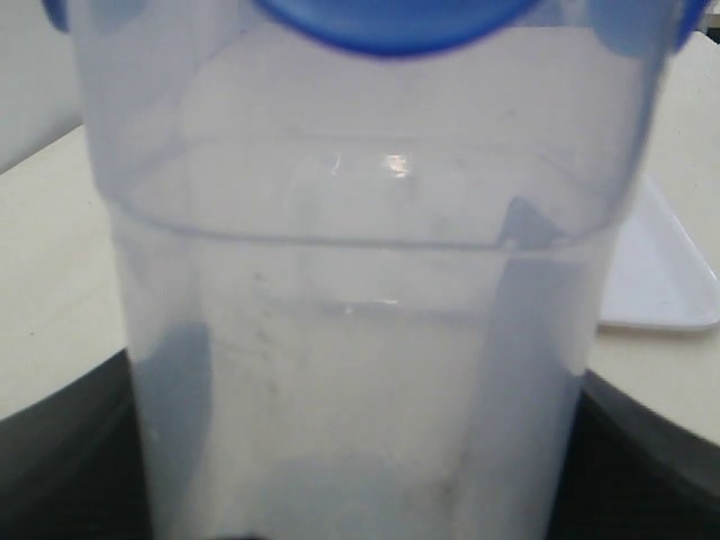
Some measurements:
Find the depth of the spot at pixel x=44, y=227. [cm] About 38.4 cm.
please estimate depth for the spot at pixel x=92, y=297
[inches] About 12.4 in.
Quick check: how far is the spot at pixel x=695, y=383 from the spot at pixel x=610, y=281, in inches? About 2.9 in.
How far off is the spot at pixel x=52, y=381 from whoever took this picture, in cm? About 26.2 cm.
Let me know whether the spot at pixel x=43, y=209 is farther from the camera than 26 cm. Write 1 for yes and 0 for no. 1
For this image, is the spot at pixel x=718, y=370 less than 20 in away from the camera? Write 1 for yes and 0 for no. 1
